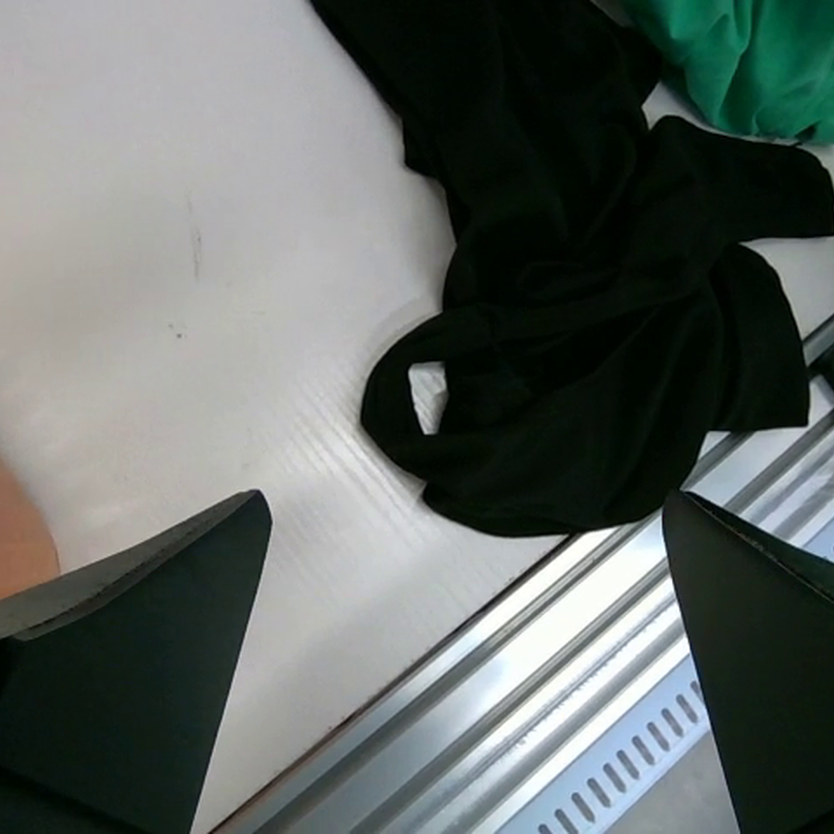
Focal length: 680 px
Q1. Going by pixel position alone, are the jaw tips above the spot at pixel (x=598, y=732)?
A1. Yes.

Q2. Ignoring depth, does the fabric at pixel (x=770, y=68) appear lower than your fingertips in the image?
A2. No.

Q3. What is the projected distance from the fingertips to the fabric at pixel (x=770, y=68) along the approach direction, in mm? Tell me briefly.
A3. 313 mm forward.

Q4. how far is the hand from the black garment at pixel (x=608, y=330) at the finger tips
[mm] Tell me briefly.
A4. 213 mm.

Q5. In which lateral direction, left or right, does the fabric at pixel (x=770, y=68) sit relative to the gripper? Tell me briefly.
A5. Hmm, right.

